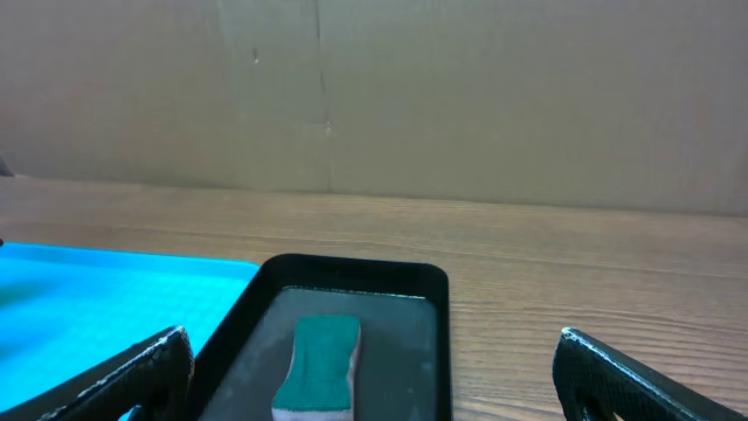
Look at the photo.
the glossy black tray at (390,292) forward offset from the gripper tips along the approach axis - 25.3 cm
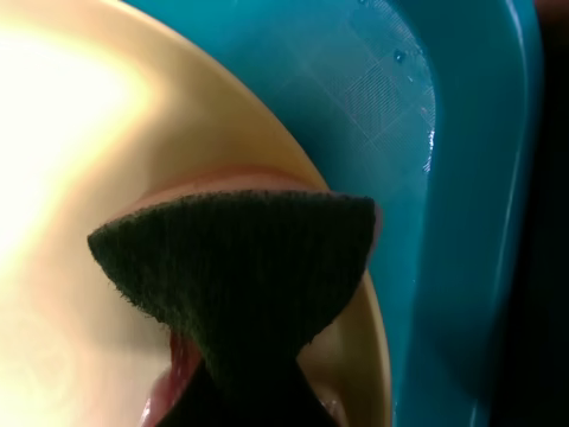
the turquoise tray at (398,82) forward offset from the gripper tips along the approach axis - 2.2 cm
